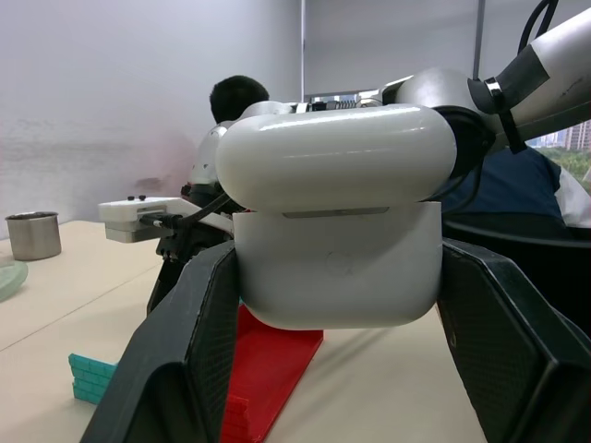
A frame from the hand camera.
Given the case at pixel (x=336, y=230) and the surface at (x=557, y=89), the farther one from the lens is the surface at (x=557, y=89).
The real-world distance between the case at pixel (x=336, y=230) and the surface at (x=418, y=293) is approximately 2.5 cm.
The range from the camera to the surface at (x=418, y=293) is 8.6 cm.
